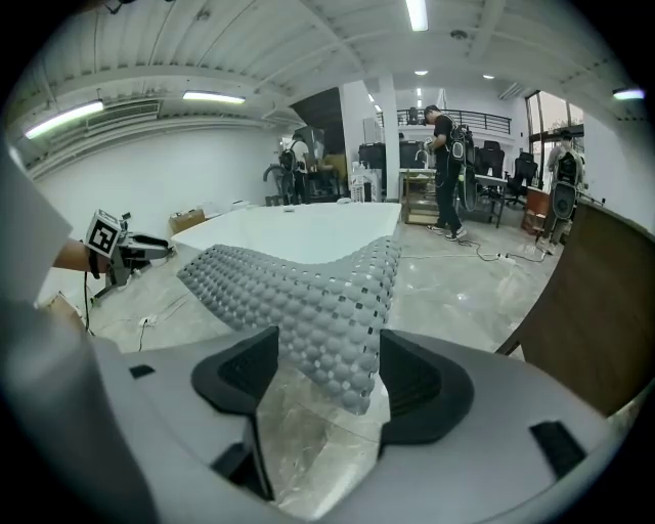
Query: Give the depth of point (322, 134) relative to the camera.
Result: 124.7 in
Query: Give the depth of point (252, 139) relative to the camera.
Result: 137.3 in
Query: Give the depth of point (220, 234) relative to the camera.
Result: 47.4 in
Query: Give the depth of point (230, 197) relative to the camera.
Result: 135.5 in
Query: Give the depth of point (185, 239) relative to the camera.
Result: 37.1 in
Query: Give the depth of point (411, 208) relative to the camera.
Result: 86.4 in
